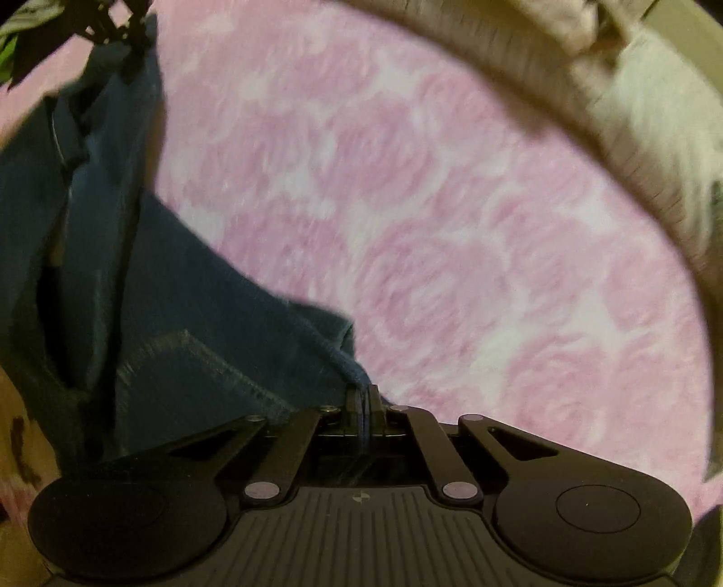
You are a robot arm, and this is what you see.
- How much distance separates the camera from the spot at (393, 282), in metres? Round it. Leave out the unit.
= 0.25
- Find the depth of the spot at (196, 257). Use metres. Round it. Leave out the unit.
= 0.23
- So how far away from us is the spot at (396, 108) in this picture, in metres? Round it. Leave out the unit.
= 0.29
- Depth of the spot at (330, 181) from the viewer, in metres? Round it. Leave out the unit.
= 0.27
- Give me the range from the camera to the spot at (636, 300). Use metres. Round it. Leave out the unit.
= 0.27
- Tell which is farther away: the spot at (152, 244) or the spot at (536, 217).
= spot at (536, 217)
